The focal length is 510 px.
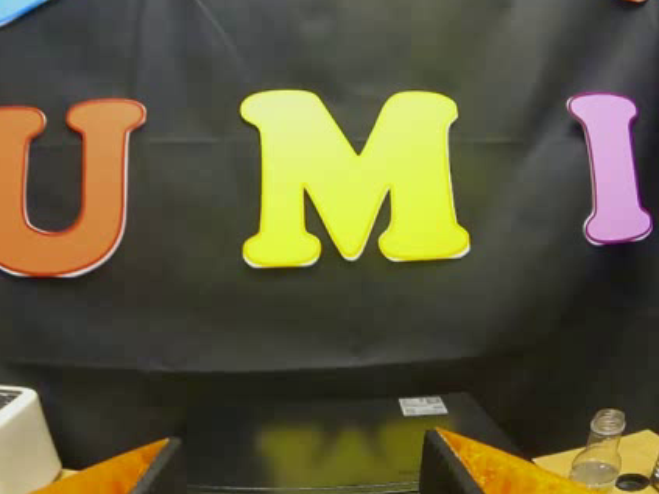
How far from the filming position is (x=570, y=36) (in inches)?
27.61

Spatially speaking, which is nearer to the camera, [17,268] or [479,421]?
[479,421]

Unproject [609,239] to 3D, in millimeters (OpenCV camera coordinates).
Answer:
(446, -11, 702)

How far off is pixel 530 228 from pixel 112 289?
23.88 inches

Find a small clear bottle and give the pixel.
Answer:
(599, 452)

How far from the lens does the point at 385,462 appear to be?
36.6 cm

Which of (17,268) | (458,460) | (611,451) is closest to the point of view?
(458,460)

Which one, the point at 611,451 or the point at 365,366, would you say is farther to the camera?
the point at 365,366

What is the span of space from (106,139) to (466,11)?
0.612 metres

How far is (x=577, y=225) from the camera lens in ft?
2.323

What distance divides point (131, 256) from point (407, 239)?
381 mm

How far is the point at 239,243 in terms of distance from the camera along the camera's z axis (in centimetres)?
66.1

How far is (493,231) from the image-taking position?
2.288 ft

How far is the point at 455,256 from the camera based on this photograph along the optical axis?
69.1 cm

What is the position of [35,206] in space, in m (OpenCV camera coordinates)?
(-0.422, -0.063, 0.624)

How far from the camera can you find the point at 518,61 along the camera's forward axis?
0.716m

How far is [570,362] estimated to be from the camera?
0.701m

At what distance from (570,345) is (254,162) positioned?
571 millimetres
